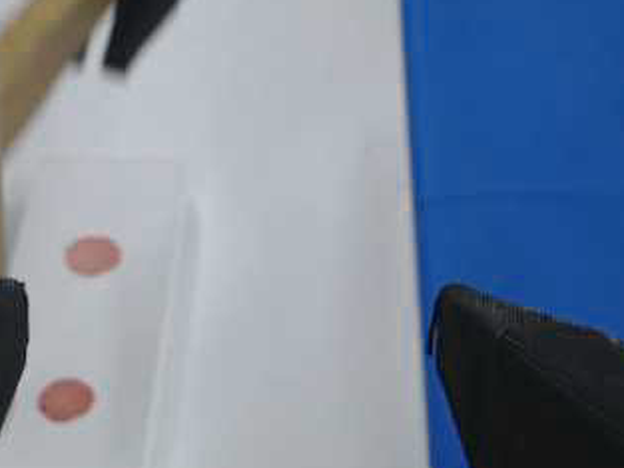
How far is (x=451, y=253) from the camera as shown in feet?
1.475

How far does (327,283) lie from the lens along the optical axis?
17.19 inches

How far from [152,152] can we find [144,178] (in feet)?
0.135

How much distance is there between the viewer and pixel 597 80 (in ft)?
1.702

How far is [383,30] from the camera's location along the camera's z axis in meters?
0.539

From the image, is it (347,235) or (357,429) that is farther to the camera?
(347,235)

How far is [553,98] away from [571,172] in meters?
0.043

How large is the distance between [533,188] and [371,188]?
0.194ft

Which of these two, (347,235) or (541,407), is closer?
(541,407)

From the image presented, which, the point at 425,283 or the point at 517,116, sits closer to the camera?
the point at 425,283

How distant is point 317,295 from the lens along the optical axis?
17.03 inches

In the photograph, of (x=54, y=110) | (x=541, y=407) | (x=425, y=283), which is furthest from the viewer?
(x=54, y=110)

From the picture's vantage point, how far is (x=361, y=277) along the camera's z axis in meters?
0.439

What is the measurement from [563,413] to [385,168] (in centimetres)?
36.4

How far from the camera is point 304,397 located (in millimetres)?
401

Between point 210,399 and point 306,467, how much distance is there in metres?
0.040

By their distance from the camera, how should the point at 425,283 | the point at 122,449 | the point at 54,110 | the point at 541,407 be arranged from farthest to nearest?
the point at 54,110, the point at 425,283, the point at 122,449, the point at 541,407

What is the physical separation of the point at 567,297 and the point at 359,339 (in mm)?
73

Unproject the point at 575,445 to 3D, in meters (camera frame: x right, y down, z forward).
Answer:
(0.023, 0.019, 0.114)

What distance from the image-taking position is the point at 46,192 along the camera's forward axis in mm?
441

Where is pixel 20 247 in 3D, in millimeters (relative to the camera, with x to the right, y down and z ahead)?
(-98, 5, 422)

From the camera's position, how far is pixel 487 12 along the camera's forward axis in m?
0.551

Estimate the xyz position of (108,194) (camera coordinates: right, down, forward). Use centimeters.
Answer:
(-7.1, -1.4, 43.9)
